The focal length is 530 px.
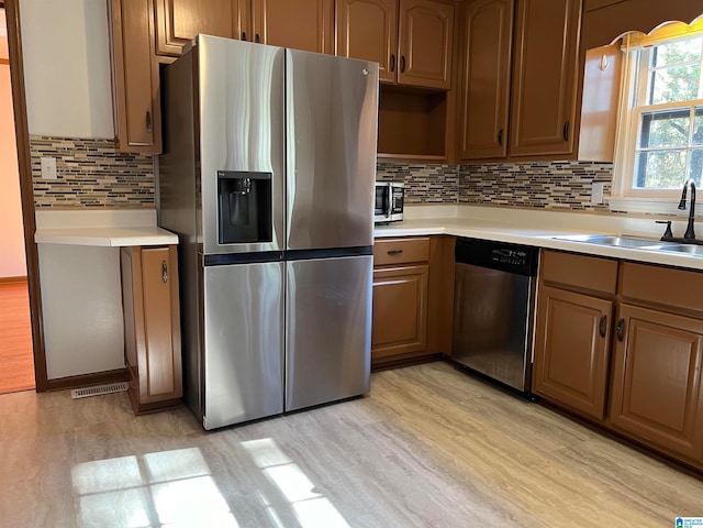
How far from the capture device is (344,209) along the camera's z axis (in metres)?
2.56

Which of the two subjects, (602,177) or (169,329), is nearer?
(169,329)

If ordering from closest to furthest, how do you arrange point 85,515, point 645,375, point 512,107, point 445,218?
1. point 85,515
2. point 645,375
3. point 512,107
4. point 445,218

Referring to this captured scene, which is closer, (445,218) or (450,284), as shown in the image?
(450,284)

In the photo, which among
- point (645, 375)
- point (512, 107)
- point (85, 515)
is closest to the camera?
point (85, 515)

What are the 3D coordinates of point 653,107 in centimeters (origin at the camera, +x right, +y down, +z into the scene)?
(158, -82, 278)

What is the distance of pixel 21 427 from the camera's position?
241 cm

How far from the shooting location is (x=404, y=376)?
312 cm

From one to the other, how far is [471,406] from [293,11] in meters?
2.27

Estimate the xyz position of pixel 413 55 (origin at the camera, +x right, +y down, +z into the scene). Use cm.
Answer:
(38, -129, 327)

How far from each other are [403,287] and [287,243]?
949 mm

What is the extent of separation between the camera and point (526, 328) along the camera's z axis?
8.80ft

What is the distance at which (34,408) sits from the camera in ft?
8.55

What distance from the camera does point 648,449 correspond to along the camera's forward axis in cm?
226

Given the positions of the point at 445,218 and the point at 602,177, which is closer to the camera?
the point at 602,177

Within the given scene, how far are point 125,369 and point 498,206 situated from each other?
2.56 m

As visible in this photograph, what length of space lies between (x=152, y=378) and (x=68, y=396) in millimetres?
616

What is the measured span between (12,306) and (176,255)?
2.92 metres

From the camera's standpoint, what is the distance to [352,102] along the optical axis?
2504 mm

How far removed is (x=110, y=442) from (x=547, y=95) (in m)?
2.78

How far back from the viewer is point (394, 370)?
3.23 m

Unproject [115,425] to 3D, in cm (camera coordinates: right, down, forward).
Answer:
(-109, 75, 245)

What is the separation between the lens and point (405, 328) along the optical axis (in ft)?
10.4
